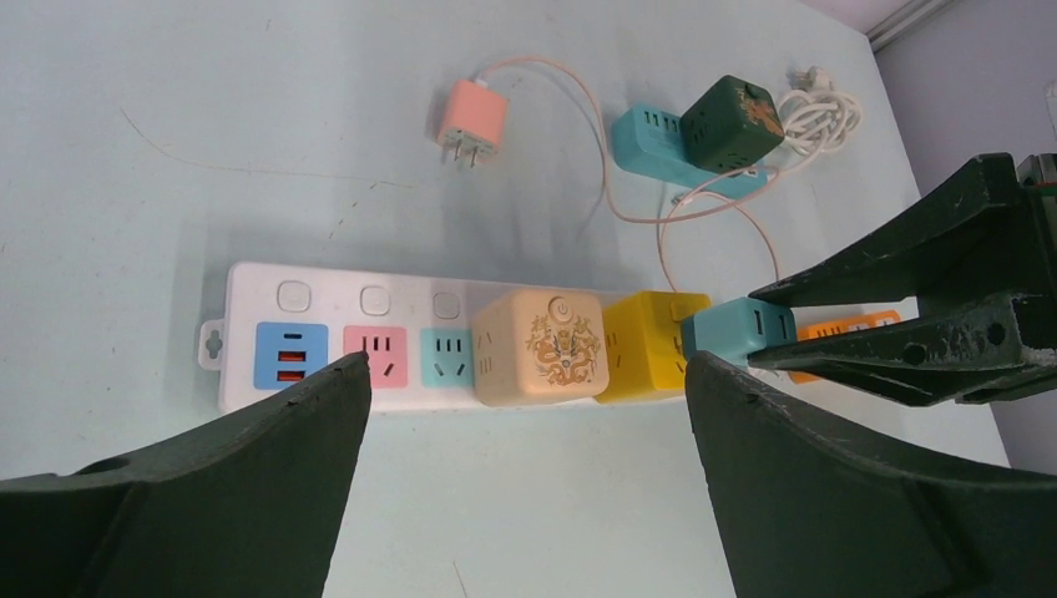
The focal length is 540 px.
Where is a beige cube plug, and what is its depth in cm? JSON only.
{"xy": [541, 364], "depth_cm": 26.8}
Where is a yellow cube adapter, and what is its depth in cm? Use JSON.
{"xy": [643, 317], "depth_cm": 30.9}
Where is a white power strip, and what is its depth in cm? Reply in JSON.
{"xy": [288, 295], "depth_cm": 27.7}
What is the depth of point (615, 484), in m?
0.370
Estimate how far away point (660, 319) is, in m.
0.313
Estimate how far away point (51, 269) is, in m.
0.258
